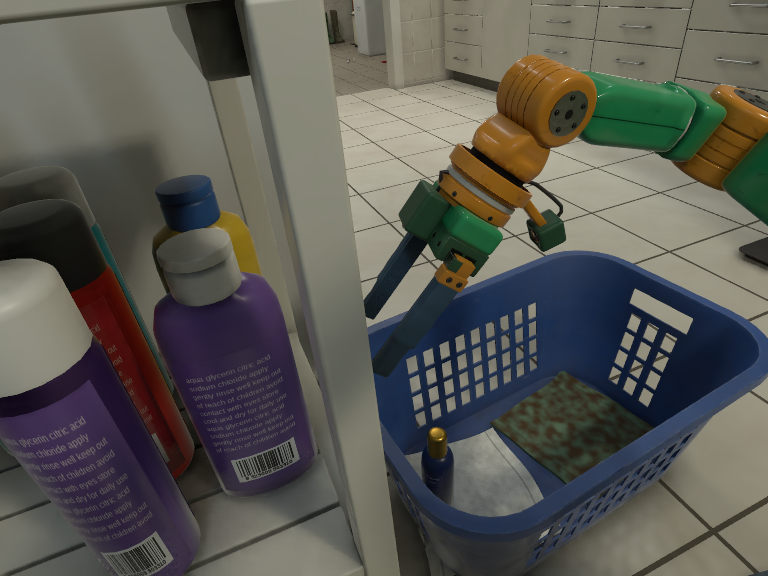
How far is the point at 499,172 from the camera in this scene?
342mm

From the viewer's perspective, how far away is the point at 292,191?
156 mm

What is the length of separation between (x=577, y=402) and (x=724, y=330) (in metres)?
0.301

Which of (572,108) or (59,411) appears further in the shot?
(572,108)

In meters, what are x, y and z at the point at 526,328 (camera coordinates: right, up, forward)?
(0.279, -0.079, 0.932)

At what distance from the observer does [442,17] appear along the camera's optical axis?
344.7 centimetres

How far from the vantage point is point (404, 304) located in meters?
1.281

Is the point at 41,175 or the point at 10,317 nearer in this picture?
the point at 10,317

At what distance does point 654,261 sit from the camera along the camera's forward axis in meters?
1.350

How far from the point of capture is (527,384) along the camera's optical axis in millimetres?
991

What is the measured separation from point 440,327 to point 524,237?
818 millimetres

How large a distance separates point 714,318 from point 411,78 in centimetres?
328.0

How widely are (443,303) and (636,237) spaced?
134.0cm

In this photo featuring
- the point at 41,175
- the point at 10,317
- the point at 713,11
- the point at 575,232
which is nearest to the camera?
the point at 10,317

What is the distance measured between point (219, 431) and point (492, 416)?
28.97 inches

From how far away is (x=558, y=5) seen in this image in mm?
2437

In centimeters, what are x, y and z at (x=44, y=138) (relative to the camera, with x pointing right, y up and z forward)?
(-33.9, 14.9, 47.6)

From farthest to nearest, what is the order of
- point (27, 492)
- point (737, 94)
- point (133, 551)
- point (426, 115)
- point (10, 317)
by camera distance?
point (426, 115) → point (737, 94) → point (27, 492) → point (133, 551) → point (10, 317)

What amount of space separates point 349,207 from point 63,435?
0.544 ft

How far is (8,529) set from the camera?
1.090 ft

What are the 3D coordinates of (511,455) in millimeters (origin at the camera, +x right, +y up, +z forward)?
(229, -300, 854)

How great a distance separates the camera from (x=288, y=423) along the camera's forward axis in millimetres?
313

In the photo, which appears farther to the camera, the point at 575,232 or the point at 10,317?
the point at 575,232
